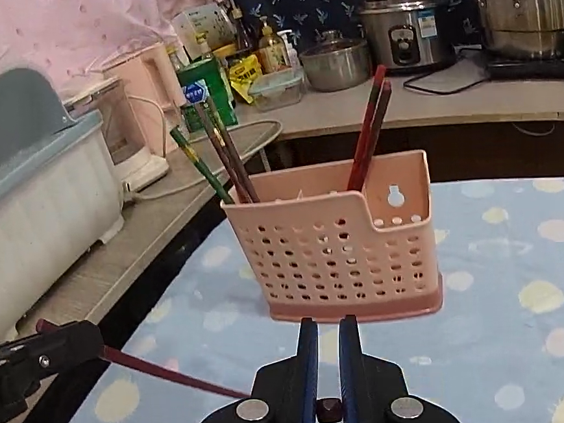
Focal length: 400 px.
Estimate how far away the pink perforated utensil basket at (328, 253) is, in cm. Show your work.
Physical size ≈ 17.8 cm
Edge pixels: (246, 256), (433, 230)
Size in pixels = √((433 − 246)² + (256 − 230)²) = 189 px
Distance from the camera = focal length × physical size ÷ size in pixels = 400 × 17.8 ÷ 189 = 37.7 cm
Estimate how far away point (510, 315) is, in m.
0.346
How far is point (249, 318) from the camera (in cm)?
44.3
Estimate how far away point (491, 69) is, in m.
0.817
